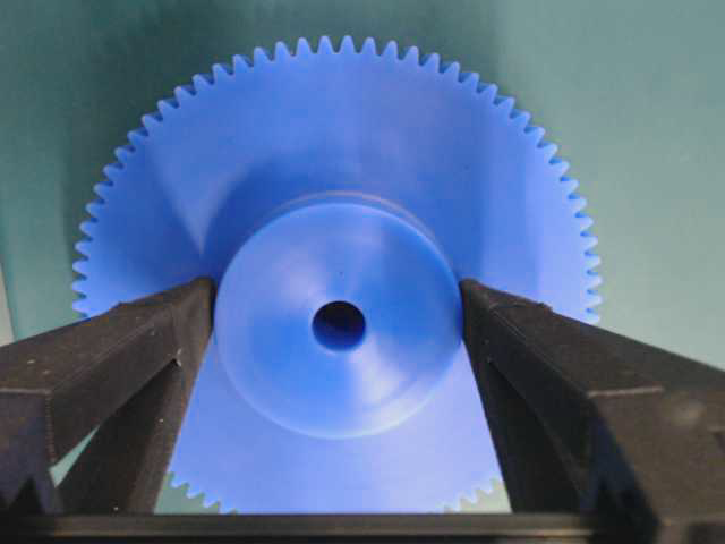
**Question:** Under 90 mm from the camera, the spot at pixel column 547, row 179?
**Answer:** no

**Question:** At which pixel can you see the small gear, and how far away, in millimetres?
**Answer:** column 341, row 147, 159 mm

